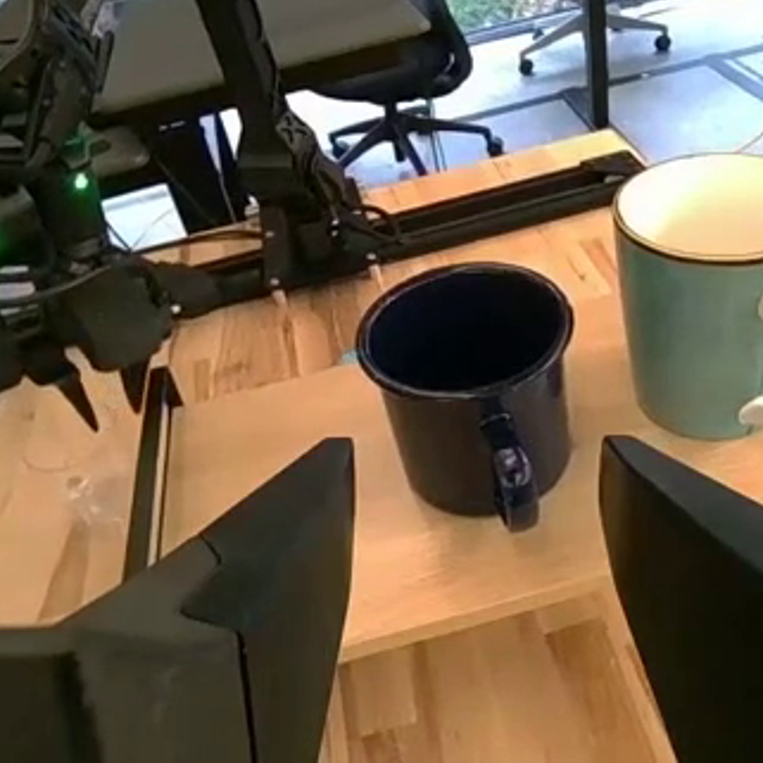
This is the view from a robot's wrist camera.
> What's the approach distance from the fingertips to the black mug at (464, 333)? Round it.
Approx. 29 cm.
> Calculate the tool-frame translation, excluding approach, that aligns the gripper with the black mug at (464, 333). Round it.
Right: 2 cm, then down: 9 cm.
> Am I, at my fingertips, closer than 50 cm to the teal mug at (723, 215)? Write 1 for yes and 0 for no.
1
